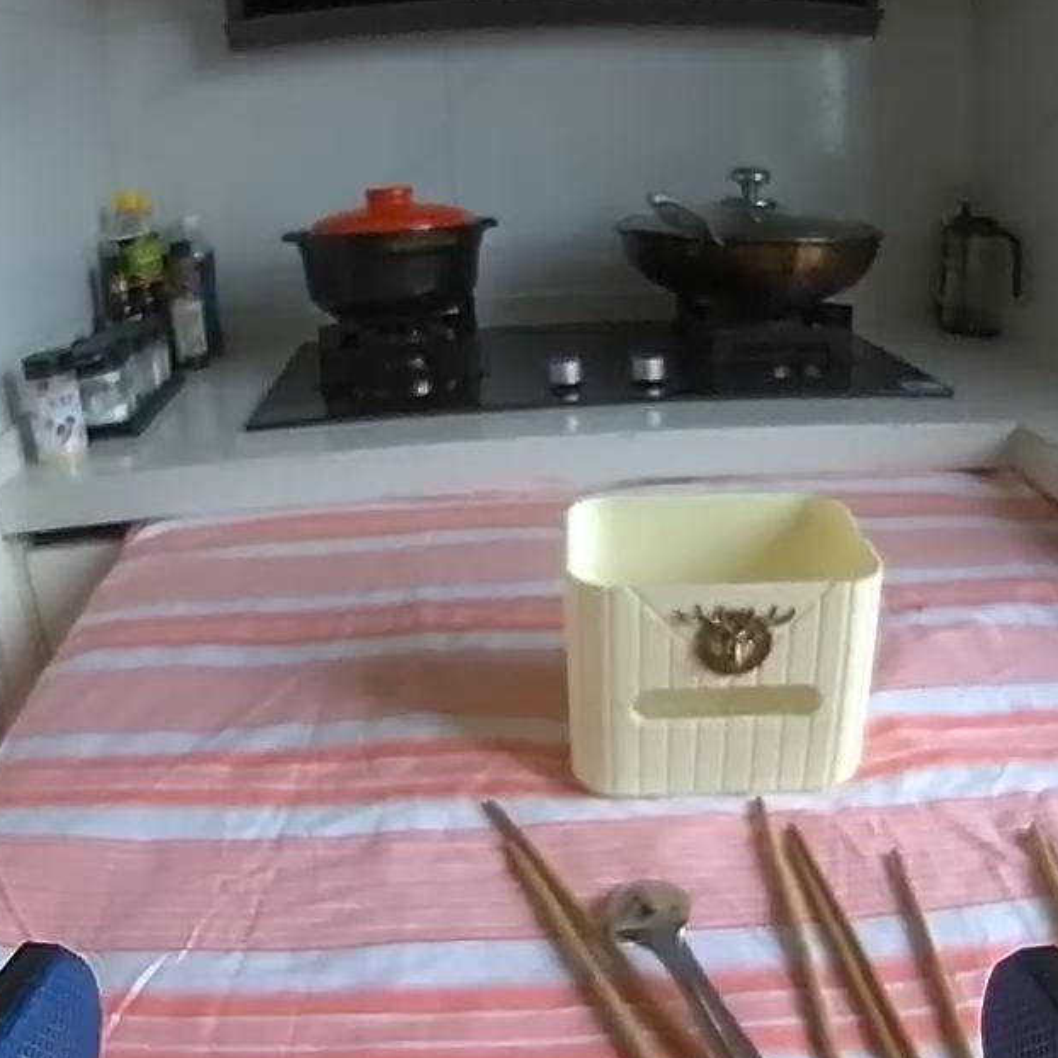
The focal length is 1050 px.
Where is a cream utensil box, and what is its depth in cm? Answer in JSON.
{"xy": [720, 623], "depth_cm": 50.5}
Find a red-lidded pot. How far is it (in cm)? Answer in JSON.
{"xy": [398, 254], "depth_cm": 108.5}
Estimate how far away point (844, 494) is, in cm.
93.7
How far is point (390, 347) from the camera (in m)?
1.145
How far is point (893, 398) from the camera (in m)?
1.052
